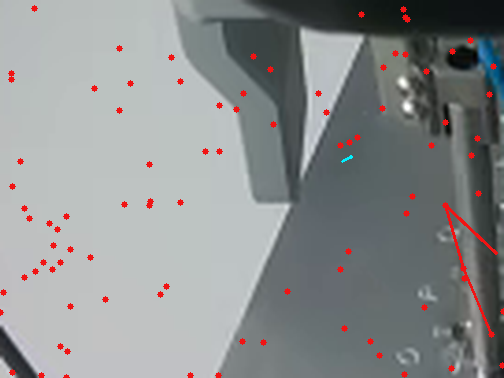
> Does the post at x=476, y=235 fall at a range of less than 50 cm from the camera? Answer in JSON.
{"estimate": true}
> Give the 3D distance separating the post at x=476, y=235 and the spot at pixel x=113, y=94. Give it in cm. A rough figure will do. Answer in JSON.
{"estimate_cm": 105}
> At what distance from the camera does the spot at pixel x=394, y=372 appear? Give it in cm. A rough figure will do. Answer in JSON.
{"estimate_cm": 30}
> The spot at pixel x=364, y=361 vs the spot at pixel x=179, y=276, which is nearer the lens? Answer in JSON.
{"estimate": "spot at pixel x=364, y=361"}
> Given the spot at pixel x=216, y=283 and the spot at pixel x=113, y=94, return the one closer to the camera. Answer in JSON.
{"estimate": "spot at pixel x=216, y=283"}
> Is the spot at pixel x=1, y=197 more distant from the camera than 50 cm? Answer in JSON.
{"estimate": true}
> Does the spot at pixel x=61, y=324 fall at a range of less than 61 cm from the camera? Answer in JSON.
{"estimate": false}
